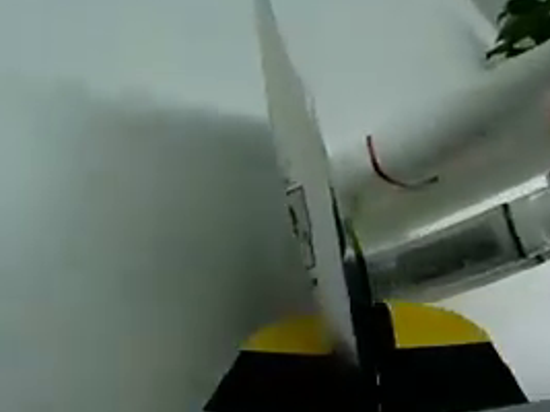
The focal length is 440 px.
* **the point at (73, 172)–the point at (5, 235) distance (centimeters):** 3.3
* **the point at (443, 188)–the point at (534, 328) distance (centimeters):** 30.7
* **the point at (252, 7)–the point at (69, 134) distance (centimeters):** 15.4
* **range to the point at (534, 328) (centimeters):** 42.0
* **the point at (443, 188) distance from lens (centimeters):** 23.7
